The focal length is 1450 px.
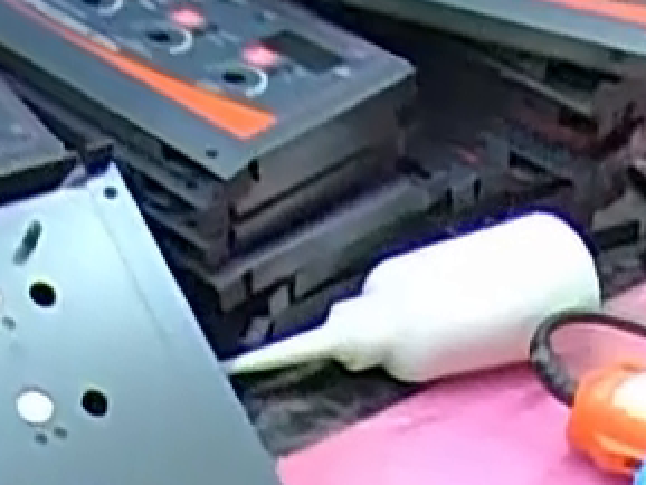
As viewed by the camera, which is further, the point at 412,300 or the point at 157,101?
the point at 412,300

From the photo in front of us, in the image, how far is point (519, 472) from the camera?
1.973 ft

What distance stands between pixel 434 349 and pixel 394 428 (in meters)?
0.04

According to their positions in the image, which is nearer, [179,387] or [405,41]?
[179,387]

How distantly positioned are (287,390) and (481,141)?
0.15 meters

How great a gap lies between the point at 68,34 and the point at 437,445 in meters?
0.23

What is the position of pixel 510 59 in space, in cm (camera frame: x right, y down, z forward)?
(7.9, -7.8, 62.9)

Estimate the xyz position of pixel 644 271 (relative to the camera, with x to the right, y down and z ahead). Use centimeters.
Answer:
(16.4, 1.5, 76.0)

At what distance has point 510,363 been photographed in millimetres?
645

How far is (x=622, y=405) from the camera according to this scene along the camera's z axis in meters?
0.59

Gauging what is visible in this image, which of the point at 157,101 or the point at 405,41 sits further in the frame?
the point at 405,41

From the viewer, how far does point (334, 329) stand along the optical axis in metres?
0.62

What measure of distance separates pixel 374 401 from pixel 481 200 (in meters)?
0.11

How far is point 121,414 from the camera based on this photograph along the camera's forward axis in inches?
20.04

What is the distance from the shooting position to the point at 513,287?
644mm

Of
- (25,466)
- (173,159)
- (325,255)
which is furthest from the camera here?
(325,255)

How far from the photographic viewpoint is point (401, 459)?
0.59 meters

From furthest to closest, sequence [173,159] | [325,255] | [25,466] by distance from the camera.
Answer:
[325,255] > [173,159] > [25,466]

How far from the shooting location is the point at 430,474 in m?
0.59

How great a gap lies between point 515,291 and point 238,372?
0.13 m

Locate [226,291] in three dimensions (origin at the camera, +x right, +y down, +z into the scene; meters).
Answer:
(-0.038, 0.019, 0.572)

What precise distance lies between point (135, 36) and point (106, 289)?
123mm

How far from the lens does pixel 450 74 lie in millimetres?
643
